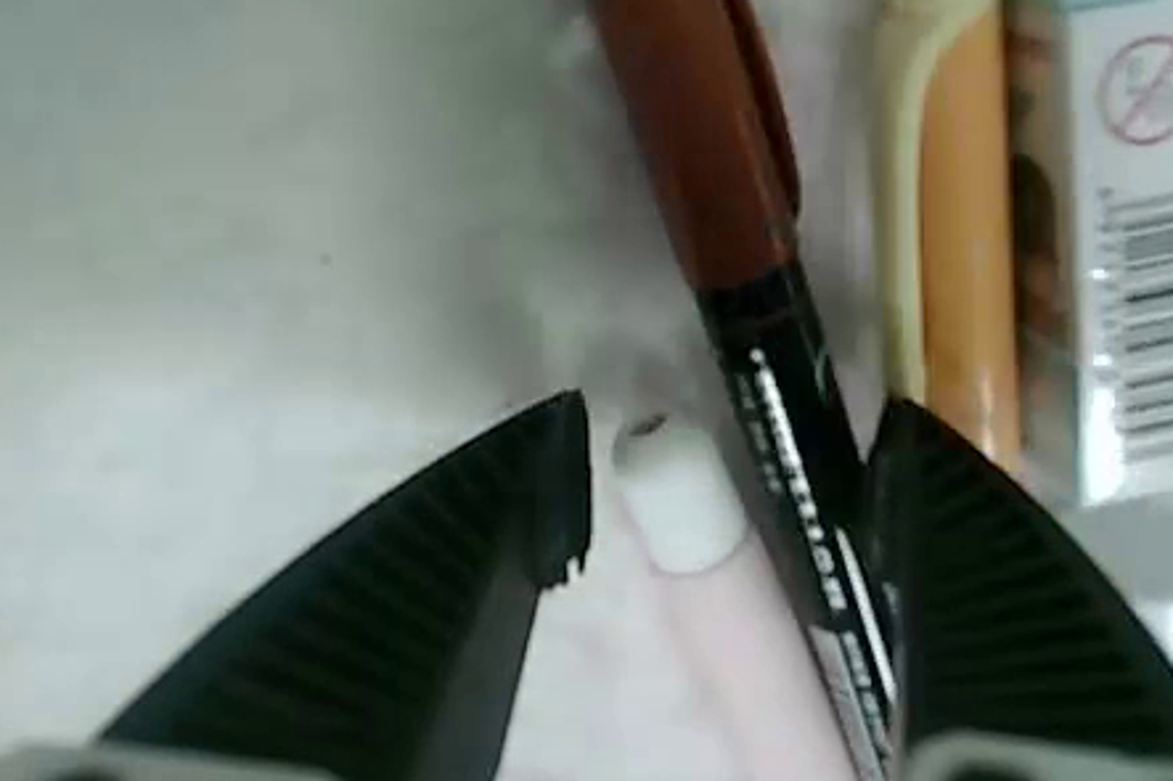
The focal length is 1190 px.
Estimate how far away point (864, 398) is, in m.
0.145
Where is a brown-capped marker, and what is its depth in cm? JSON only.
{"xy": [697, 107], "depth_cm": 11.9}
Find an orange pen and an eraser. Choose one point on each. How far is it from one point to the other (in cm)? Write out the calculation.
Orange pen: at (949, 186), depth ≈ 12.6 cm
Eraser: at (1118, 186), depth ≈ 12.1 cm
Gap across the image ≈ 1.6 cm
Depth gap = 12.6 − 12.1 = 0.5 cm
Distance = √(gap across the image² + depth gap²) = √(1.6² + 0.5²) = 1.7 cm
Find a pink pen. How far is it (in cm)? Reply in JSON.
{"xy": [708, 626], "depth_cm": 14.1}
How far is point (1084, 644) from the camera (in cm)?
8.9
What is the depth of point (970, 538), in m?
0.101
